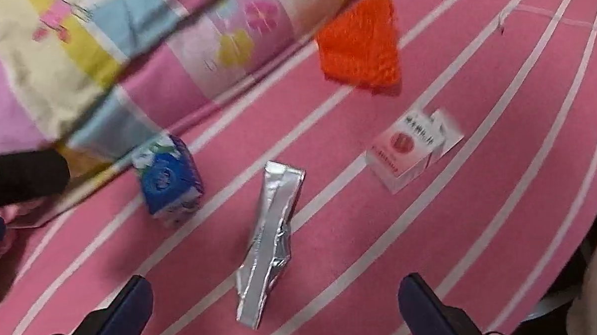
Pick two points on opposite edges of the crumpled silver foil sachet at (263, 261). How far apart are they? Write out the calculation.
Real span ≈ 14.3 cm
Opposite edges: (246, 326), (289, 165)
Apparent span = sqrt((289 - 246)^2 + (326 - 165)^2) = 167 px
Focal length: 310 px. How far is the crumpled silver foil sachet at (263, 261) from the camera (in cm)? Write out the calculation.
Depth = focal length * real span / apparent span = 310 * 14.3 / 167 = 26.5 cm
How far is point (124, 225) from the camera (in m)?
0.295
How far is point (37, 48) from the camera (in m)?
0.200
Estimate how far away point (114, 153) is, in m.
0.287
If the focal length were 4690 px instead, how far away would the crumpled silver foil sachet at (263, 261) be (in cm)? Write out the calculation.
Depth = focal length * real span / apparent span = 4690 * 14.3 / 167 = 401.6 cm
